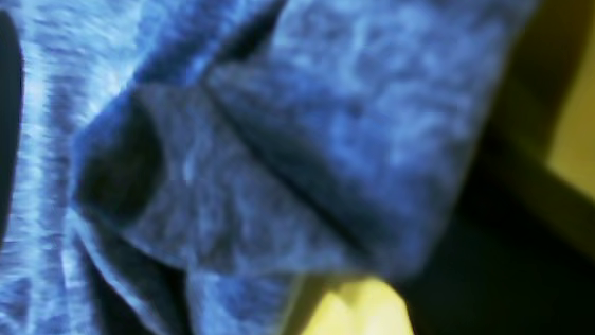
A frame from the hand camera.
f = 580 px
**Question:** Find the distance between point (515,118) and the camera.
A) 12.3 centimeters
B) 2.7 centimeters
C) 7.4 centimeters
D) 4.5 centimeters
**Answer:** A

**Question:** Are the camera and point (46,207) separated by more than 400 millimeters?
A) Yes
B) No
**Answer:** B

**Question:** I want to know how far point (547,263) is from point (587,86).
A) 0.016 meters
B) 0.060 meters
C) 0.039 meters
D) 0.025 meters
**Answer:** B

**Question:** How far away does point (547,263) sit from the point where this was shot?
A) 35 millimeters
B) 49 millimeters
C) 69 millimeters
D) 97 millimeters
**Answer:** C

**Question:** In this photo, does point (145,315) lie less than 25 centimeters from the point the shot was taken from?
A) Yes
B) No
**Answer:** A

